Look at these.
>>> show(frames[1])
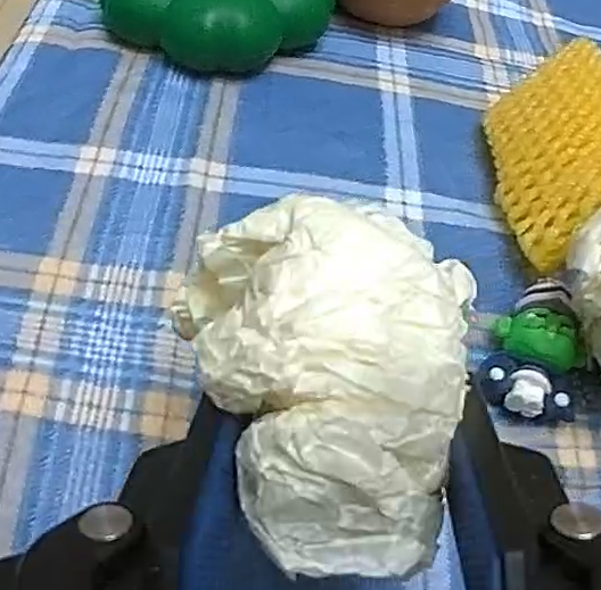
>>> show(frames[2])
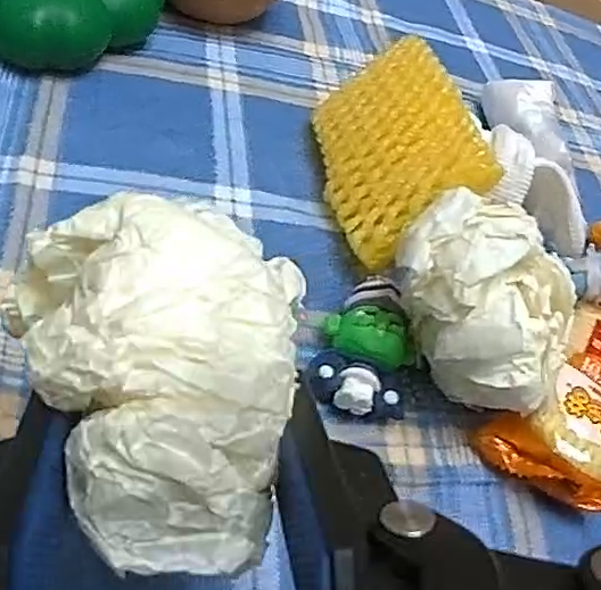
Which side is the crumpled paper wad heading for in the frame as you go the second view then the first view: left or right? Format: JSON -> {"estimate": "right"}
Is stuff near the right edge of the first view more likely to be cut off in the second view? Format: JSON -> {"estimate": "no"}
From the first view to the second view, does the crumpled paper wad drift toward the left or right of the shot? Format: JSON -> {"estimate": "left"}
